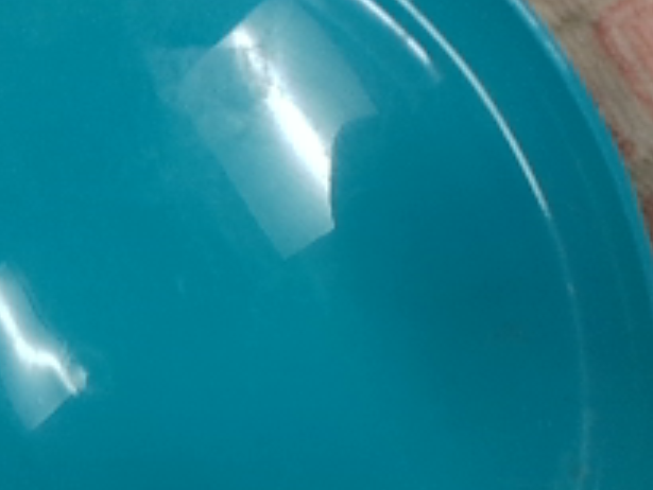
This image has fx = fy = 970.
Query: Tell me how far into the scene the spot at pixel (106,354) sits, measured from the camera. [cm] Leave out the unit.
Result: 15.6
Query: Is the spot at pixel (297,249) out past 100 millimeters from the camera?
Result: yes
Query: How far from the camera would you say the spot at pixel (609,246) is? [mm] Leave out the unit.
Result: 122
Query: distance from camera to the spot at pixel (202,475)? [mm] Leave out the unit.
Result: 154
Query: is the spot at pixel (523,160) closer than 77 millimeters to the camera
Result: no
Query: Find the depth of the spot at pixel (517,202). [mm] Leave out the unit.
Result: 129
